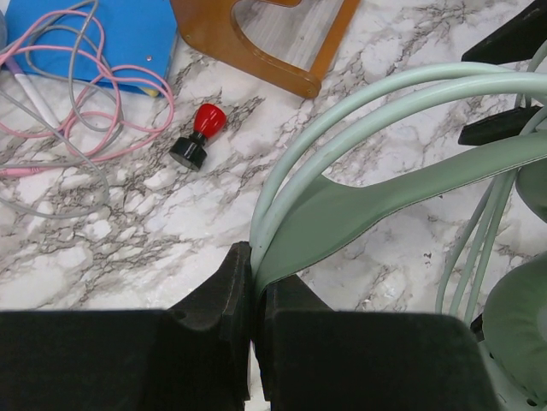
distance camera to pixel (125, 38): 0.42 m
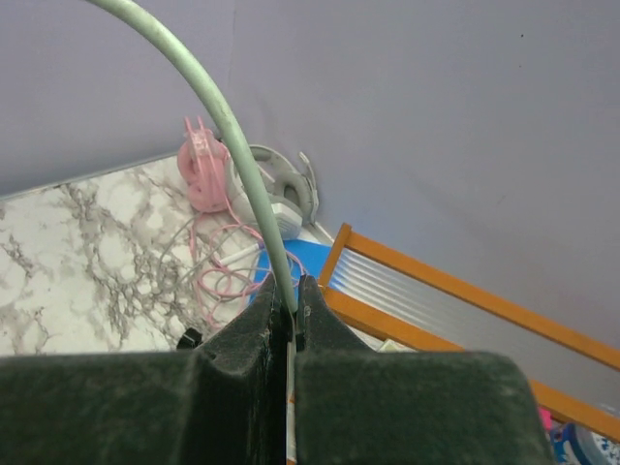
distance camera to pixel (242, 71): 0.85 m
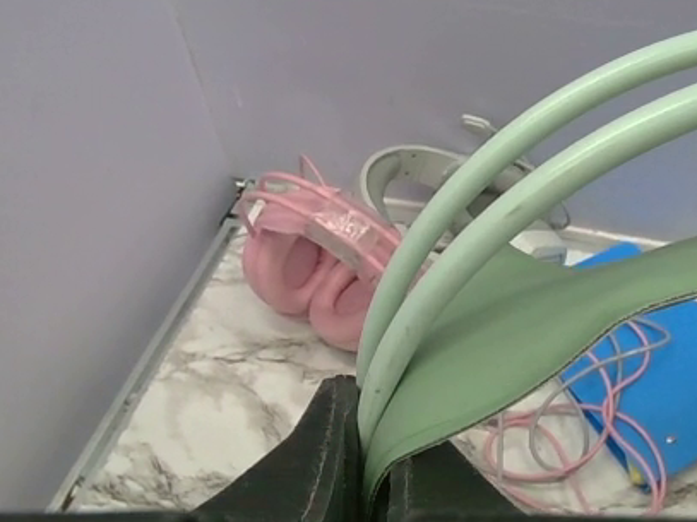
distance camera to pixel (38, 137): 0.55 m
